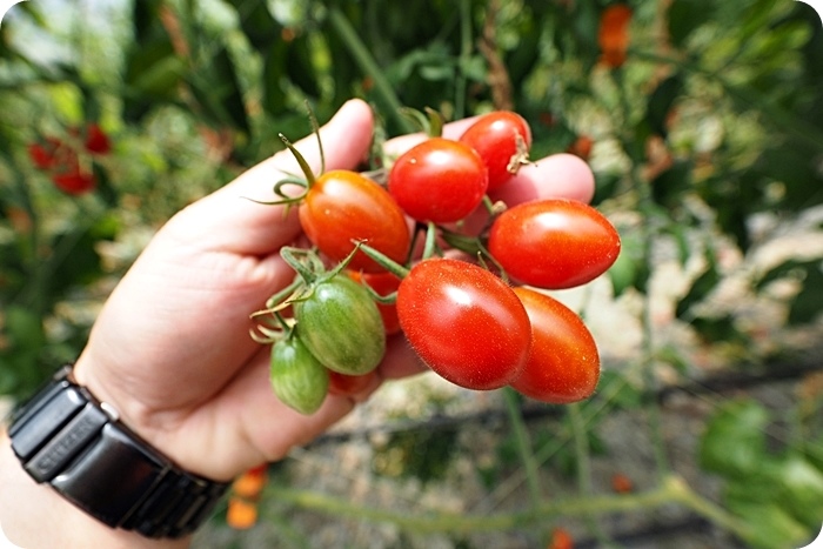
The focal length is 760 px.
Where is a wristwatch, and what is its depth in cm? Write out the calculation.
Location: (107, 463)
Edges: (18, 409), (201, 522)
Span in pixels = √((201 - 18)² + (522 - 409)²) = 215 px
Real span ≈ 7.0 cm
Depth = focal length · real span / span in pixels = 760 · 7.0 / 215 = 24.7 cm
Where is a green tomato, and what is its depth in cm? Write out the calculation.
Location: (341, 326)
Edges: (314, 286), (370, 370)
Span in pixels = √((370 - 314)² + (370 - 286)²) = 101 px
Real span ≈ 2.4 cm
Depth = focal length · real span / span in pixels = 760 · 2.4 / 101 = 18.1 cm
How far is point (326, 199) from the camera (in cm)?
19.4
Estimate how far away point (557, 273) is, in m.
0.191
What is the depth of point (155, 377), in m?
0.250
